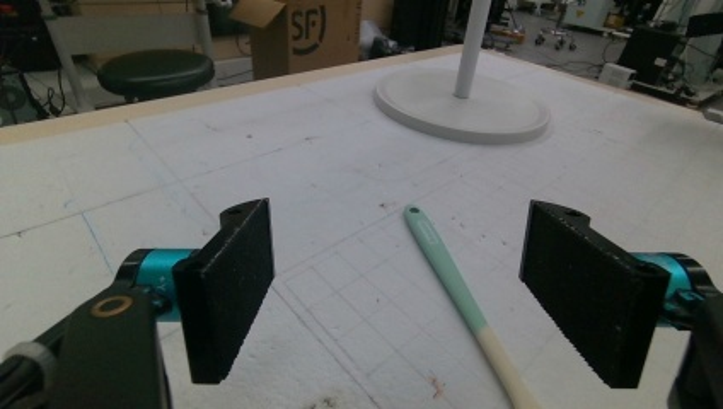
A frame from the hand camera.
Query: i need the depth for the surface at (86, 164)
Measure in inches. Round it. Format: JSON
Result: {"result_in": 11}
Query: If I'm looking through this camera, how far away is the surface at (295, 19)? Measure in inches. Round it. Format: JSON
Result: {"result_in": 64}
Query: How far is it from the surface at (86, 164) over to the surface at (295, 19)? Measure in inches. Round it. Format: JSON
Result: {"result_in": 61}
Query: Is the separation between the surface at (130, 247) and the camera under 5.5 inches? Format: JSON
Result: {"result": false}
